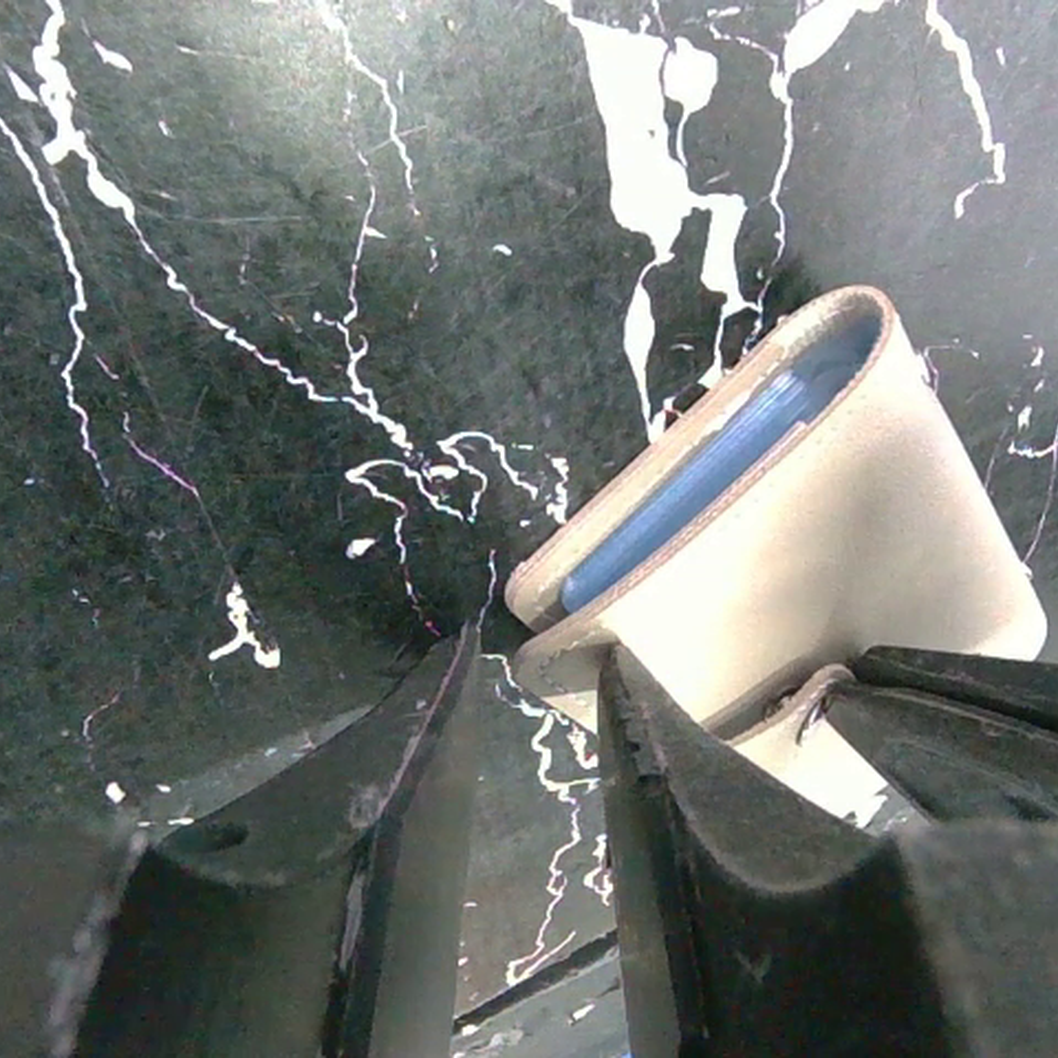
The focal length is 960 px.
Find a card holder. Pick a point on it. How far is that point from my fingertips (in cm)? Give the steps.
Where the fingertips would meet: at (532, 652), depth ≈ 14.9 cm
Card holder: at (787, 541), depth ≈ 14.4 cm
Forward = object depth − fingertip depth = 14.4 − 14.9 = -0.5 cm
Right of the fingertips ≈ 3.9 cm
Down from the fingertips ≈ -1.7 cm
Distance = √(forward² + right² + down²) = √((-0.5)² + 3.9² + (-1.7)²) = 4.3 cm
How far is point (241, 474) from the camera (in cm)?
11.8
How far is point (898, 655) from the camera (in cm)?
16.3
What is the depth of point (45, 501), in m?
0.108
